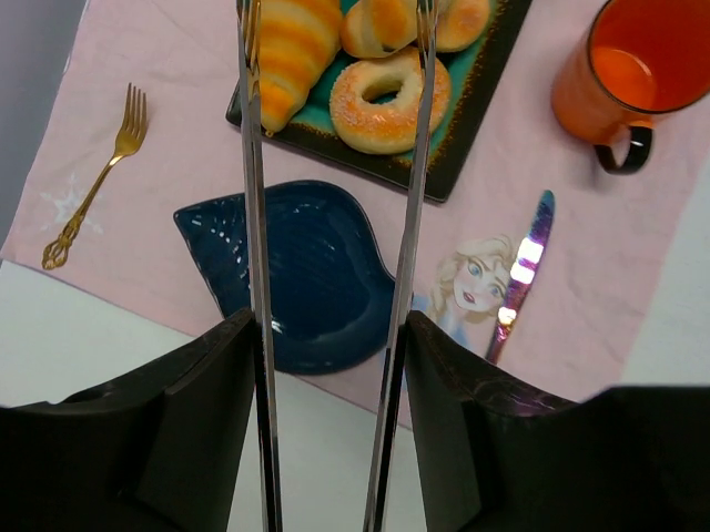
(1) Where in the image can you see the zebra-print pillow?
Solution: not in this picture
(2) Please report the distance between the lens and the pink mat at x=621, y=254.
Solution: 0.36 meters
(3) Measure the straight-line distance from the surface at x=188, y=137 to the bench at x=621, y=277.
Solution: no bench visible
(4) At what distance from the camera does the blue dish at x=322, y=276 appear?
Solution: 0.38 meters
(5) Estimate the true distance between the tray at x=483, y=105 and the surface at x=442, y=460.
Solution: 0.33 meters
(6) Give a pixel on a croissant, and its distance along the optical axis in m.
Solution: x=291, y=50, 0.34 meters
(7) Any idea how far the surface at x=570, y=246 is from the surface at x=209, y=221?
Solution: 0.31 meters
